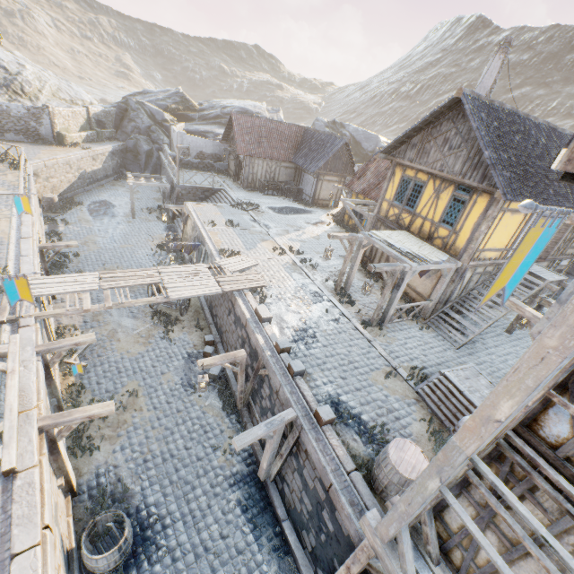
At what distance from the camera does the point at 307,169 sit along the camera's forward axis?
2542cm

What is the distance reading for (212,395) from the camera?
458 inches

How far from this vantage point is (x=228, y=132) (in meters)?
28.5

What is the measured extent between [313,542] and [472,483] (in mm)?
5024

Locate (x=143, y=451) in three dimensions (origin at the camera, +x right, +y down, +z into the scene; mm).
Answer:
(-4706, 5380, 9383)

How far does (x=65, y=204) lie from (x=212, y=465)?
2533 centimetres

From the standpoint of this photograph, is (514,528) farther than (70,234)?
No

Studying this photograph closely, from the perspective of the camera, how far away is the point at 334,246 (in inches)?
759

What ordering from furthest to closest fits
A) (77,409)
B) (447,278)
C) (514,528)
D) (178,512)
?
(447,278) → (178,512) → (77,409) → (514,528)

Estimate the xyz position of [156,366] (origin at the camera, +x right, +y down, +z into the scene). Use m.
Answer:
(-5.59, 3.40, 12.30)

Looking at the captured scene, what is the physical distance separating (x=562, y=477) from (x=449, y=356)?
348 inches

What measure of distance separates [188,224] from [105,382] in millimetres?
12486

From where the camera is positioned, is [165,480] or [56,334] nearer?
[165,480]

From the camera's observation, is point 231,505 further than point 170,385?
No

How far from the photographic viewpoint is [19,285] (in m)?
4.00

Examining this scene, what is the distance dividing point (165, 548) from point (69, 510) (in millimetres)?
2706

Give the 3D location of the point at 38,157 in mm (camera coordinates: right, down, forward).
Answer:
(-19932, -10379, 22984)

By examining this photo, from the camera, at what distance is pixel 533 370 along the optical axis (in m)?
2.82

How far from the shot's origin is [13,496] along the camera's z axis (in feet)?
17.2

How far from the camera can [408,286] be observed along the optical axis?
1469 cm

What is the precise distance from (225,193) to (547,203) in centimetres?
2171

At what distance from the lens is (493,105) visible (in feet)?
38.4

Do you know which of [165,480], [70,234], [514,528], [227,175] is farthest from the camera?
[227,175]
